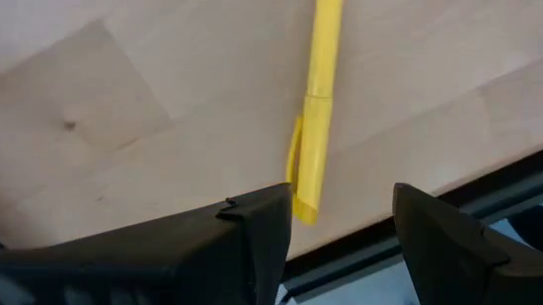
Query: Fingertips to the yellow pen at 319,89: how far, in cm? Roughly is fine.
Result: 4
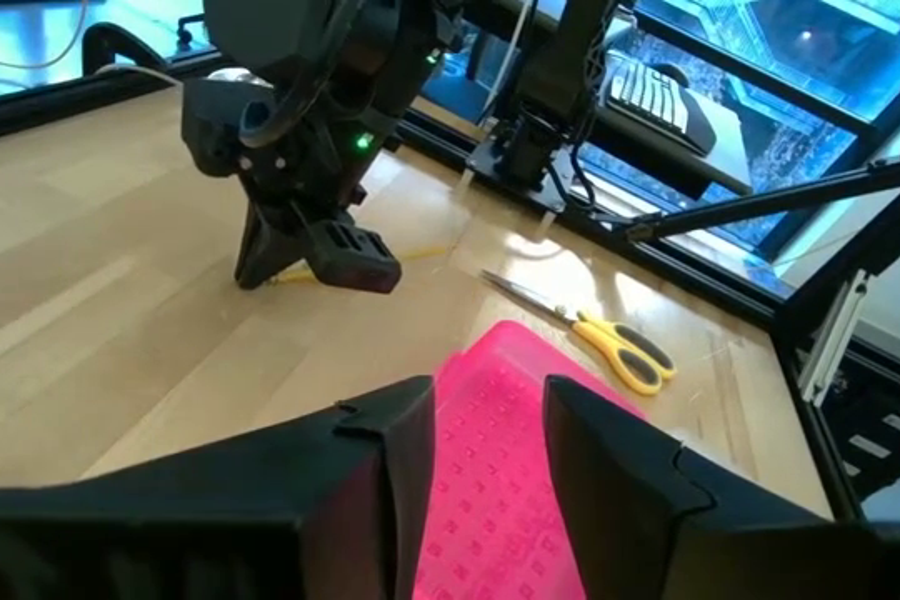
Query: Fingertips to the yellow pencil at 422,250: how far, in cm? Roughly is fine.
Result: 39
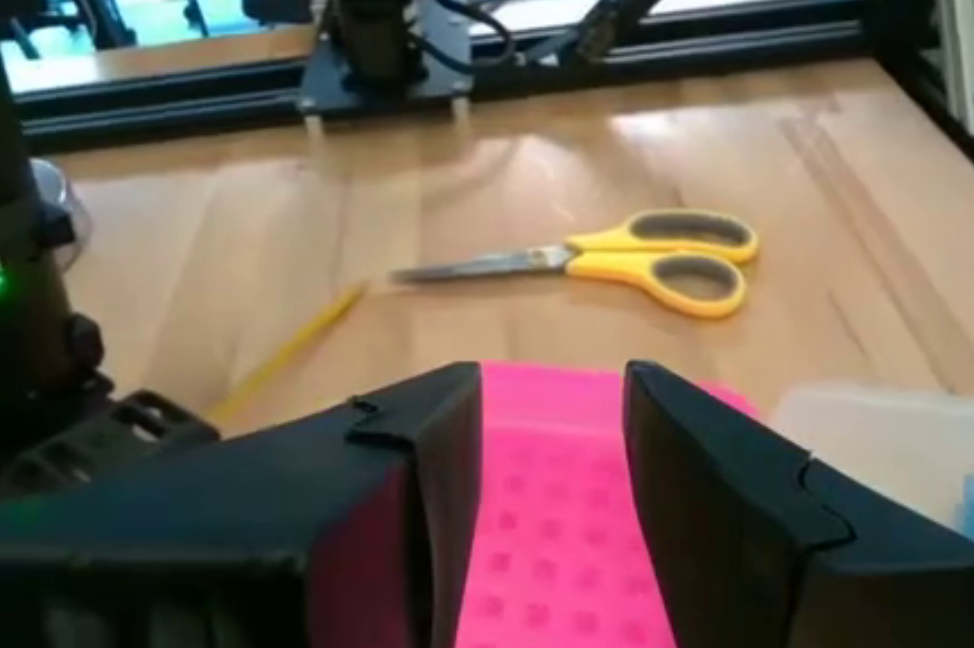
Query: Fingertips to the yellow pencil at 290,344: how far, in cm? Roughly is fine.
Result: 28
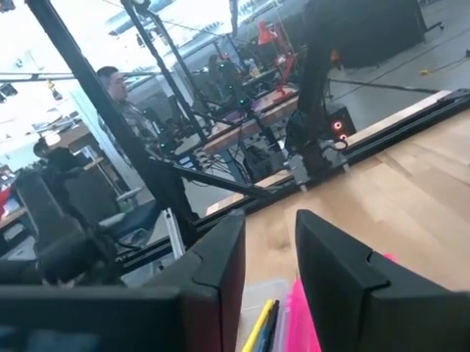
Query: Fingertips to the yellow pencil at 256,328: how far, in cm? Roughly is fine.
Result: 35
